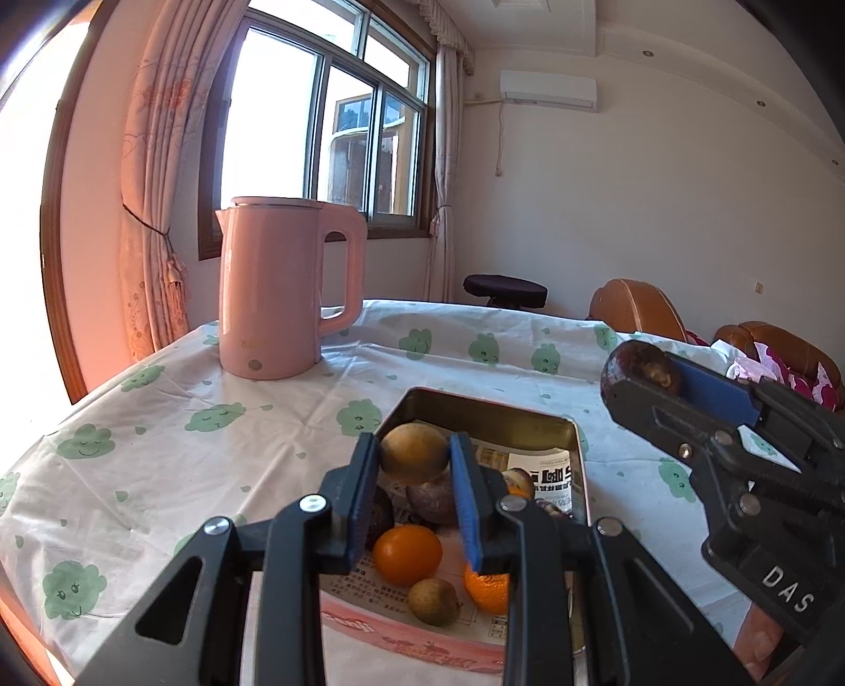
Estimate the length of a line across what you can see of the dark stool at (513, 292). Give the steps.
Real span ≈ 56.6 cm
Opposite edges: (463, 285), (546, 298)
Span in the image = sqrt((546 - 463)^2 + (298 - 285)^2) = 84 px
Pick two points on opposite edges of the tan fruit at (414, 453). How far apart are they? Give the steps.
Real span ≈ 2.3 cm
Opposite edges: (414, 423), (414, 484)
Span in the image = 484 - 423 = 61 px
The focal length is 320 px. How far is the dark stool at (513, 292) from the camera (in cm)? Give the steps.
Distance from the camera = focal length * real span / span in the image = 320 * 56.6 / 84 = 215.6 cm
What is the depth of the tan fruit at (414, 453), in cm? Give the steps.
Distance from the camera = focal length * real span / span in the image = 320 * 2.3 / 61 = 12.1 cm
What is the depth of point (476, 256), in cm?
250.7
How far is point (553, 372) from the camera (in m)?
0.436
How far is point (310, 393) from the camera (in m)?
0.342
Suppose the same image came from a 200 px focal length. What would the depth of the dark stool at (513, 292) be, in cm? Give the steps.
Distance from the camera = focal length * real span / span in the image = 200 * 56.6 / 84 = 134.8 cm
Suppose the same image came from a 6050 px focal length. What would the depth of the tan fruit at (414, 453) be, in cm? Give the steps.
Distance from the camera = focal length * real span / span in the image = 6050 * 2.3 / 61 = 228.1 cm
